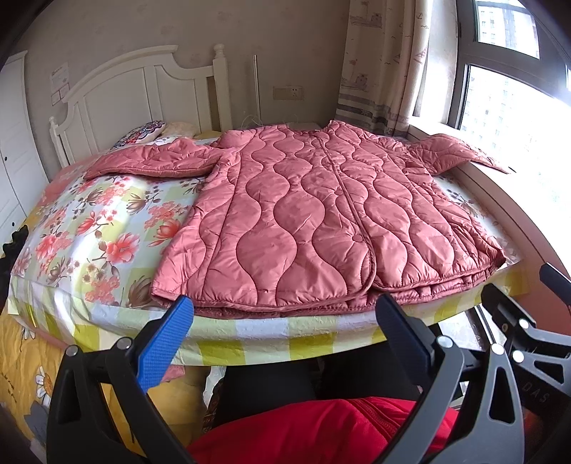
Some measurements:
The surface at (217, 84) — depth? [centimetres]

Roughly 101.7 centimetres.

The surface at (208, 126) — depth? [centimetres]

Roughly 119.2 centimetres.

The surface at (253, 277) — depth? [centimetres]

Roughly 24.9 centimetres.

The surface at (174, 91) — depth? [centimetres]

Roughly 100.3 centimetres.

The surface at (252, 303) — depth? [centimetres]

Roughly 22.9 centimetres.

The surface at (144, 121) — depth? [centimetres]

Roughly 107.8 centimetres.

